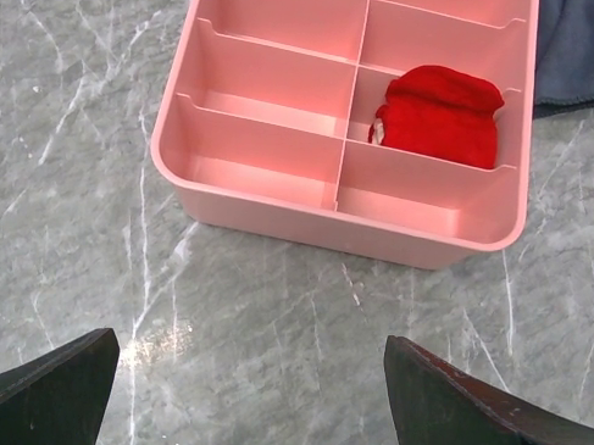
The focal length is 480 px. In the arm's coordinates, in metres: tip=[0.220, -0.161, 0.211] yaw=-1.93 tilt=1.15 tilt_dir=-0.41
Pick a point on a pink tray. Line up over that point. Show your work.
Pink tray: at (283, 73)
Where the gripper would land: (231, 385)
Gap right in the image: about 0.031 m
Gap up in the image: about 0.223 m
Image right, in the arm's axes = (cos(yaw), sin(yaw)) = (cos(-1.93), sin(-1.93)) = (-0.352, -0.936)
Image up, in the arm's axes = (-sin(yaw), cos(yaw)) = (0.936, -0.352)
Move = gap right * image right + gap up * image up = 0.031 * (-0.352, -0.936) + 0.223 * (0.936, -0.352) = (0.198, -0.108) m
Goal = tip + move = (0.220, -0.161) + (0.198, -0.108) = (0.418, -0.269) m
Length of the move = sqrt(0.198^2 + (-0.108)^2) = 0.226 m
Lined up before the move (within 0.02 m)? 0.226 >= 0.02, so no
